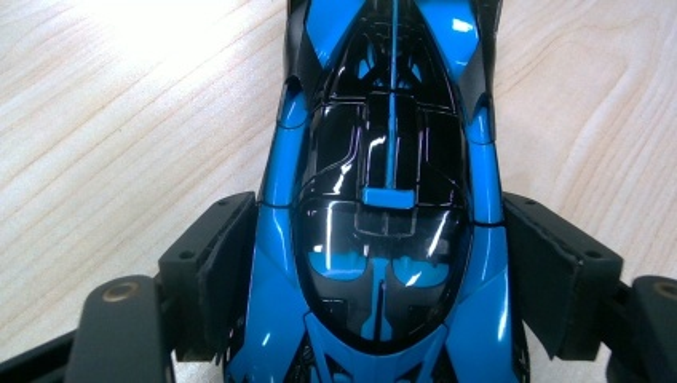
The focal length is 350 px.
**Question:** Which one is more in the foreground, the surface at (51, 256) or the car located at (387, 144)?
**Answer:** the car located at (387, 144)

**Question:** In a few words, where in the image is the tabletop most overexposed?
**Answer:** Towards the upper left.

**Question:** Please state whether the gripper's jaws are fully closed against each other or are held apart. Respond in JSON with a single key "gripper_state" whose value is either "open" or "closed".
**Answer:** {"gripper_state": "open"}

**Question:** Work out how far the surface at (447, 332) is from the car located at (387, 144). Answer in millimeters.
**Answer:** 40 mm

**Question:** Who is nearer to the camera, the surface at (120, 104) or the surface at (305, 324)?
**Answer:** the surface at (305, 324)

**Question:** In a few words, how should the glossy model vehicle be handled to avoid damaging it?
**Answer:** Grip gently; avoid scratching the finish.

